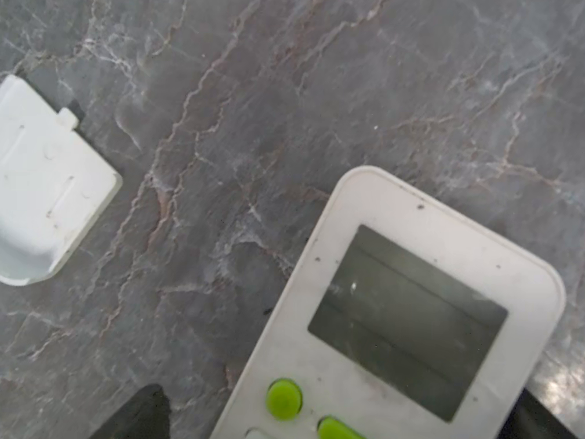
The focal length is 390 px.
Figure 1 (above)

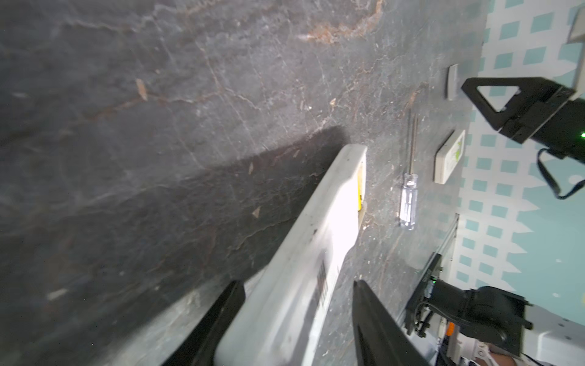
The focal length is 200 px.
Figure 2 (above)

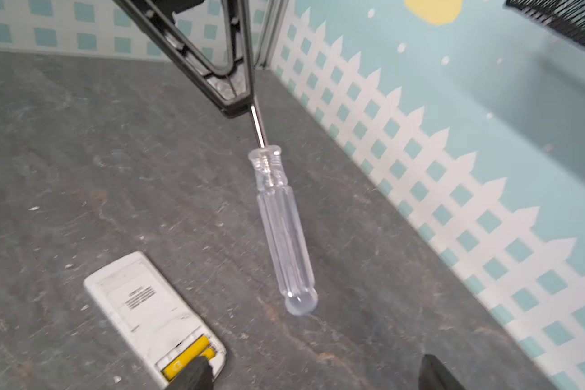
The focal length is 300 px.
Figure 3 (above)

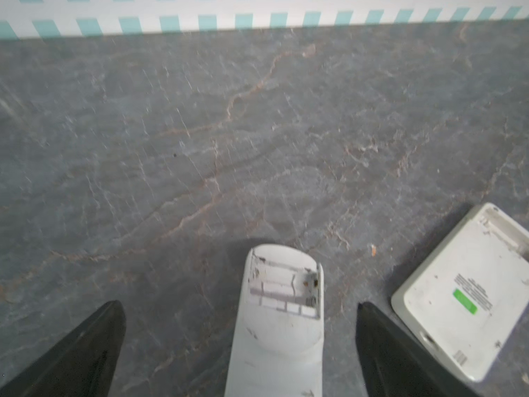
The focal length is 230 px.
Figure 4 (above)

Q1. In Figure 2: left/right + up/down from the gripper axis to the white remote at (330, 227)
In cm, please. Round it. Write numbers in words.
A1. Right two centimetres, up two centimetres.

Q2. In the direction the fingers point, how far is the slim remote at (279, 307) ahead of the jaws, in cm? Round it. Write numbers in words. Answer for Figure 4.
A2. Four centimetres.

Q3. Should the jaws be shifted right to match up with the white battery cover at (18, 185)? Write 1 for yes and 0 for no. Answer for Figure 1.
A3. 0

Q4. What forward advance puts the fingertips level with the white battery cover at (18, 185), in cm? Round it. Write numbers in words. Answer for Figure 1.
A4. Five centimetres.

